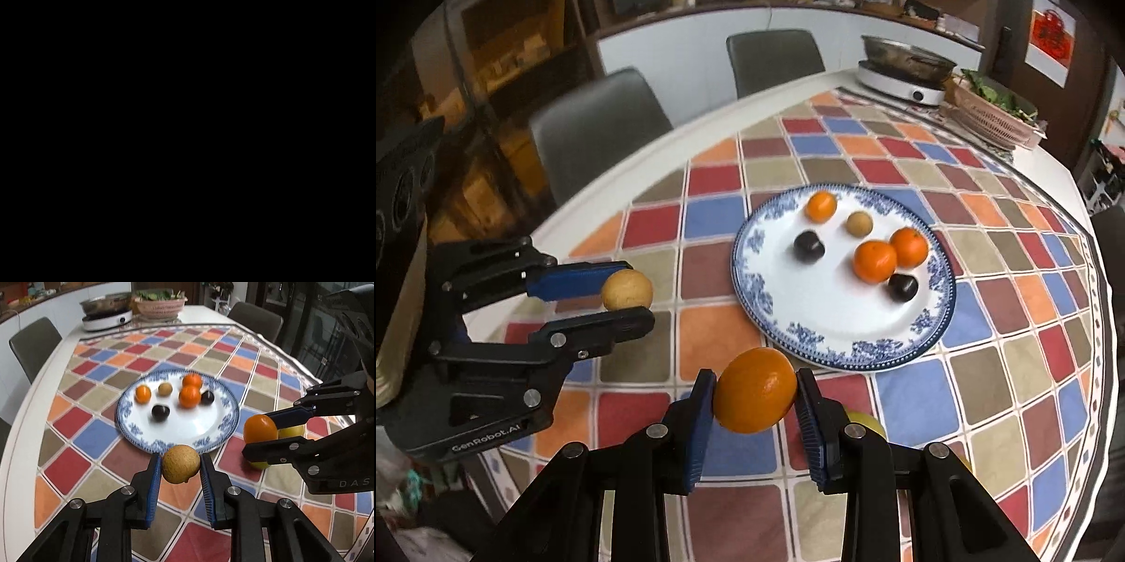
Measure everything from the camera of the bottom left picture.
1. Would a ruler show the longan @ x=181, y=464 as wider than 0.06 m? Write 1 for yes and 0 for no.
0
